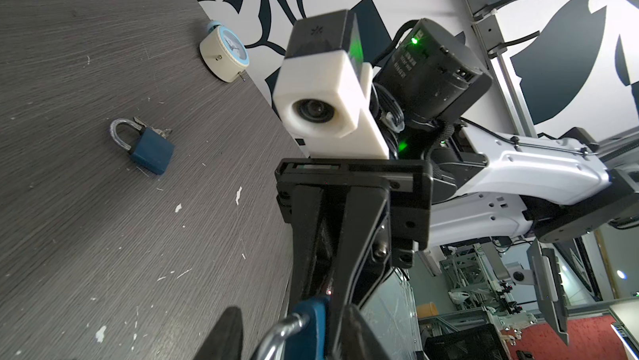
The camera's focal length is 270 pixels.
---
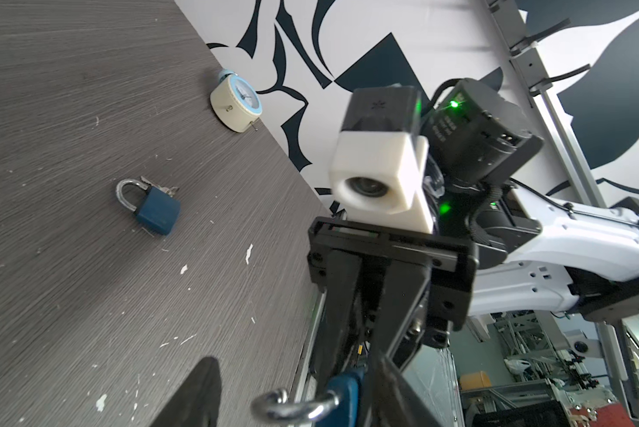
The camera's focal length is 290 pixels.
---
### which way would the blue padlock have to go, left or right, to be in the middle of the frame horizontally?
right

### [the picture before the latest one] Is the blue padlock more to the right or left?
left

